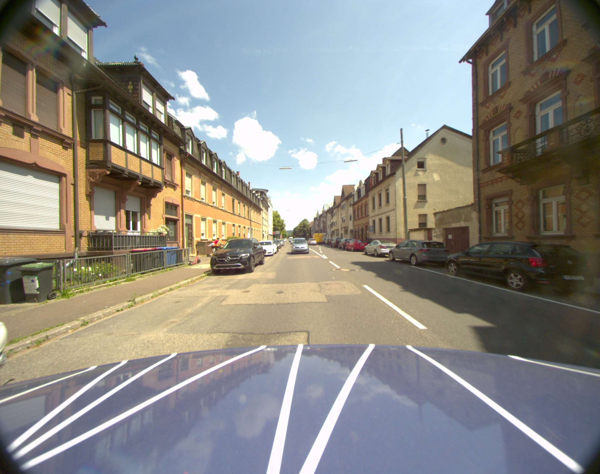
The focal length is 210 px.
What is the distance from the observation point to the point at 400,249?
13.1 meters

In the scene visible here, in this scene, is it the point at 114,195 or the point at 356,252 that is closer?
the point at 114,195

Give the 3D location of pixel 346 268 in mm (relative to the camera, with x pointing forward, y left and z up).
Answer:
(10908, -2345, -1529)

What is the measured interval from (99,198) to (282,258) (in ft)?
37.1

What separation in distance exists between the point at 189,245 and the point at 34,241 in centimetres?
971

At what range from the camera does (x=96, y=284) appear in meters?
6.63

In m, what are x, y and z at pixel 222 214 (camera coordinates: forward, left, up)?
(22.79, 8.56, 2.69)

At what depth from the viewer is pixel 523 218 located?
31.0ft

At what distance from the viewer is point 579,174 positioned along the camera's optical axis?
7.32m

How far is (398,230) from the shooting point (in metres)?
22.2

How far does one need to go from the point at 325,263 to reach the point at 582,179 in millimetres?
10888

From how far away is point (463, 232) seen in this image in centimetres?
1330

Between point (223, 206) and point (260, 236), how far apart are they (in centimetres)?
1914

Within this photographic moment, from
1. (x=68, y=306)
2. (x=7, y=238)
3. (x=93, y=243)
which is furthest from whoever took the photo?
(x=93, y=243)

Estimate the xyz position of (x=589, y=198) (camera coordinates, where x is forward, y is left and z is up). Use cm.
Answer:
(730, -998, 142)

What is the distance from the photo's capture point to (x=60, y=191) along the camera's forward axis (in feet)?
25.6

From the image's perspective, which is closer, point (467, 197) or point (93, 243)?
point (93, 243)

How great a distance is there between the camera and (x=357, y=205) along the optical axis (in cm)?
3737

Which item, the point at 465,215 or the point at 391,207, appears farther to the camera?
the point at 391,207

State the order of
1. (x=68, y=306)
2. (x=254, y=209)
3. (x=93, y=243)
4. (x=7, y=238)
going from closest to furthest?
(x=68, y=306), (x=7, y=238), (x=93, y=243), (x=254, y=209)

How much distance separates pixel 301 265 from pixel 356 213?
92.8ft

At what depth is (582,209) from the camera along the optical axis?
748cm

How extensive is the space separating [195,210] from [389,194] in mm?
20034
